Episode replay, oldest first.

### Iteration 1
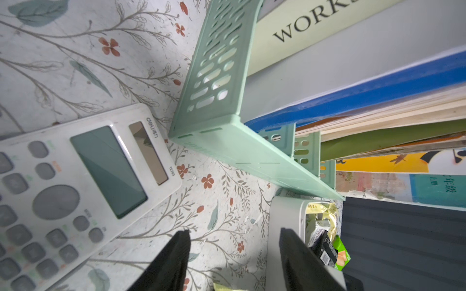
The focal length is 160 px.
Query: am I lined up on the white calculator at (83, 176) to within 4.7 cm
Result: no
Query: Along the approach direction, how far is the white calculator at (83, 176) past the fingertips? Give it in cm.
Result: Still 2.2 cm.

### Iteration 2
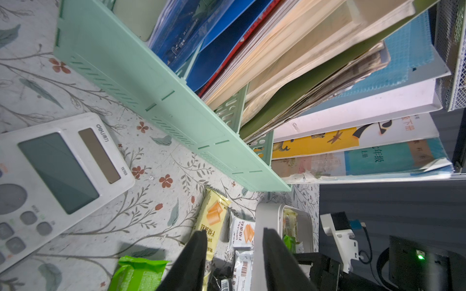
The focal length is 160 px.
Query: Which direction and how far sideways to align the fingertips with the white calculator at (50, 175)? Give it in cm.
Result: 14.0 cm left or so.
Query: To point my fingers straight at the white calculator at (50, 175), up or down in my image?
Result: Move the hand up.
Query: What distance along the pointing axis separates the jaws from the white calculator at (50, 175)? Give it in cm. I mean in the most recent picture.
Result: Approximately 4.0 cm.

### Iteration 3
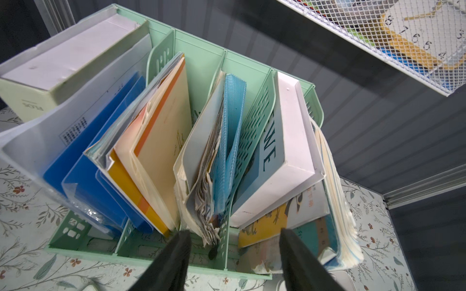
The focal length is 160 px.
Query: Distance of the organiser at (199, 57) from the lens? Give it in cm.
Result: Estimated at 26.5 cm.
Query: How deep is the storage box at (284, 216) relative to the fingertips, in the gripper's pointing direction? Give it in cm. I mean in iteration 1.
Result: 12.2 cm more.
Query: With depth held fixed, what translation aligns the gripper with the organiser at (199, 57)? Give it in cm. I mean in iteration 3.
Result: 5.4 cm left and 8.7 cm up, roughly.
